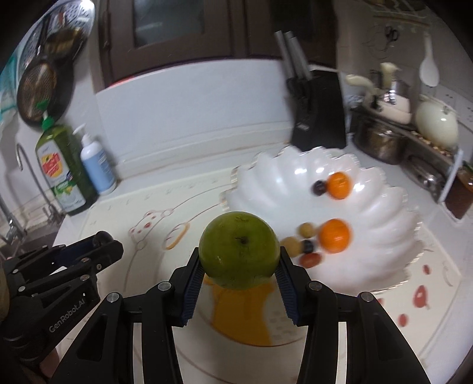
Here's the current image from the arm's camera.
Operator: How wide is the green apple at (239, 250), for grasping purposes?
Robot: ~4.5cm.
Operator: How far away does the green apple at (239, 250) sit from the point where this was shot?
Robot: ~8.9cm.
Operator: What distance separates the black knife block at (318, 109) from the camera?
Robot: ~36.6cm.
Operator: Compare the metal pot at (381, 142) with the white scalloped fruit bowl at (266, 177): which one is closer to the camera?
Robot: The white scalloped fruit bowl.
